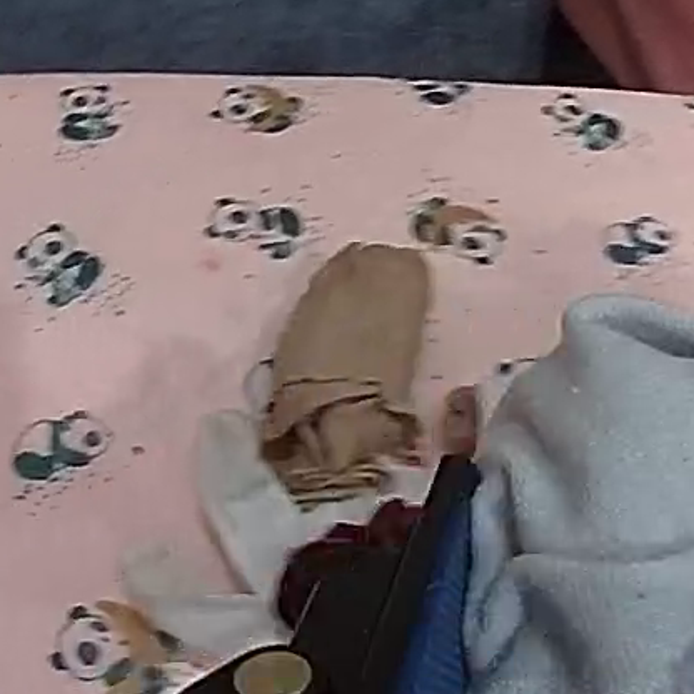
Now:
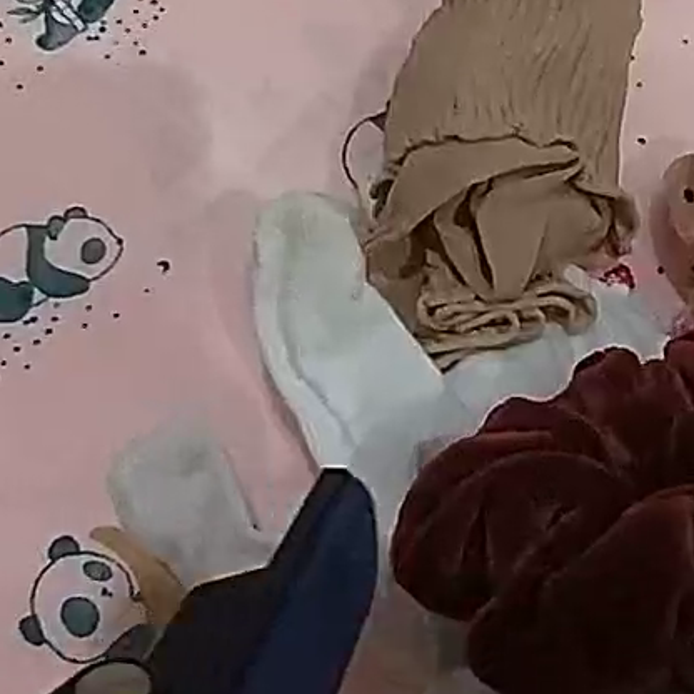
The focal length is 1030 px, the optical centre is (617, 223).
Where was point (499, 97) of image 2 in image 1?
[337, 355]
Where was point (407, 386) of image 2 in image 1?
[283, 519]
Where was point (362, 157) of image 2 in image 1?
[259, 387]
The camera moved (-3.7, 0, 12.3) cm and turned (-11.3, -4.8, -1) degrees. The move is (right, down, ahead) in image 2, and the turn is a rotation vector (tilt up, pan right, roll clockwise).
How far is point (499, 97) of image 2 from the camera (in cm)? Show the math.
Match in image 1: (337, 355)
Lens distortion: too large to triangulate
Depth by eye ≈ 17.5 cm
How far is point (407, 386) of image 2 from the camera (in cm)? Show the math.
Match in image 1: (283, 519)
Lens distortion: too large to triangulate
Depth by eye ≈ 15.6 cm
